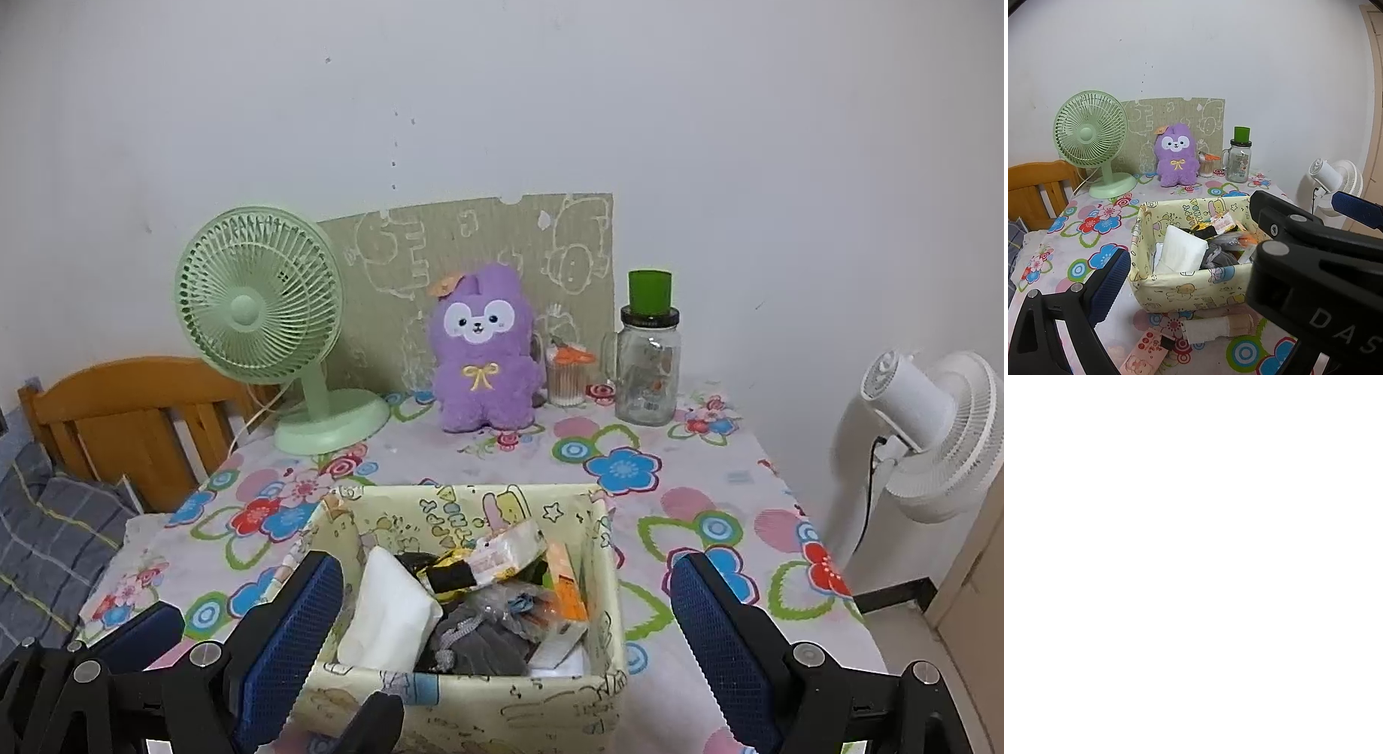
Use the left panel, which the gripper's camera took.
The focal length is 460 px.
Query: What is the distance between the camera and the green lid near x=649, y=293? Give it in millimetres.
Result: 493 mm or so.
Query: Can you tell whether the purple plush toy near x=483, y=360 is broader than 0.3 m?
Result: no
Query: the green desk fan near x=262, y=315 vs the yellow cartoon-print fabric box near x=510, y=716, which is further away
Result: The green desk fan, it's more distant.
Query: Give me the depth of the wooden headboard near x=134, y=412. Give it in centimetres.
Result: I'd estimate 74.8 cm.
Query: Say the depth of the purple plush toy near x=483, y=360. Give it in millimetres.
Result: It's about 561 mm away.
